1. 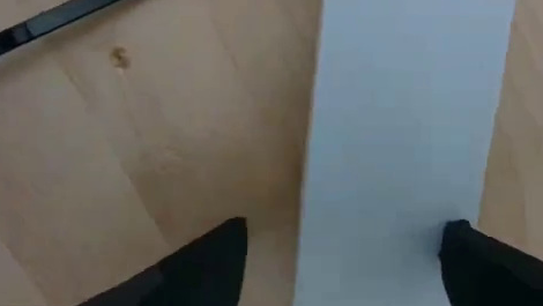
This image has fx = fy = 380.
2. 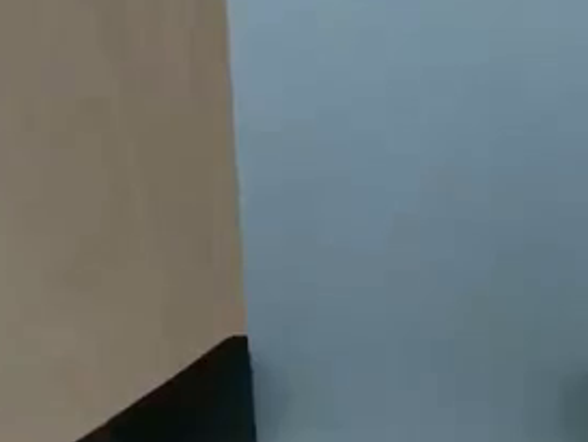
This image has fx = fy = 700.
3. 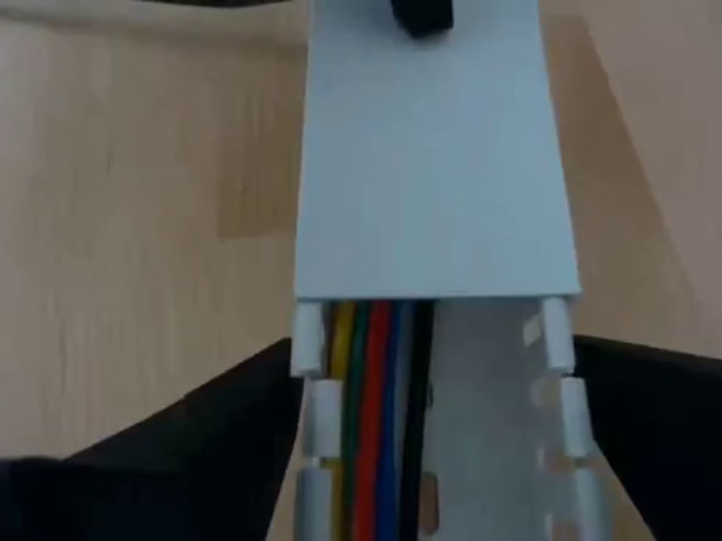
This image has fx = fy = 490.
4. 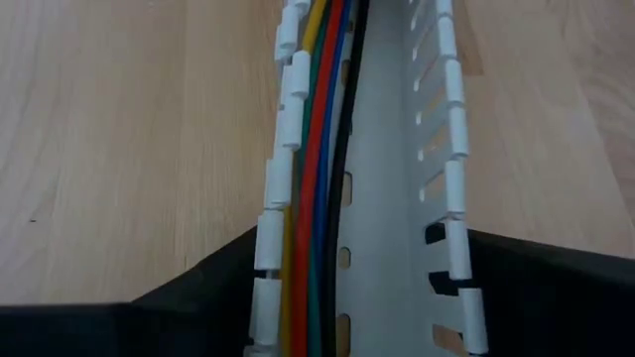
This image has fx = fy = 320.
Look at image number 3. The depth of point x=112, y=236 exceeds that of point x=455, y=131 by 6.0 centimeters.
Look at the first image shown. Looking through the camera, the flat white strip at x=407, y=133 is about 9.2 centimeters away.
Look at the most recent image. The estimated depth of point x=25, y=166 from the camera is 11.7 centimeters.
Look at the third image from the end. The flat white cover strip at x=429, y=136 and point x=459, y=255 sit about 1.7 centimeters from each other.
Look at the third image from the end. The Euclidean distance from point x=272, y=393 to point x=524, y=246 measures 4.3 centimeters.
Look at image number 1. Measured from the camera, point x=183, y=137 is 11.6 centimeters away.
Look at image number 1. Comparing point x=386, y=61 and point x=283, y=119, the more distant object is point x=283, y=119.
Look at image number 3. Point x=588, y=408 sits 8.0 centimeters from the camera.
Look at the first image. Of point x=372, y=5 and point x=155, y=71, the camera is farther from point x=155, y=71.
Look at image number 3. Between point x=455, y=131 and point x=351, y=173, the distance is 2.1 centimeters.
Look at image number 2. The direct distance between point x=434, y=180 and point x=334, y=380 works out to 3.3 centimeters.
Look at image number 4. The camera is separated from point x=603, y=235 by 12.1 centimeters.
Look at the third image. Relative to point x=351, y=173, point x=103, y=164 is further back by 7.1 centimeters.
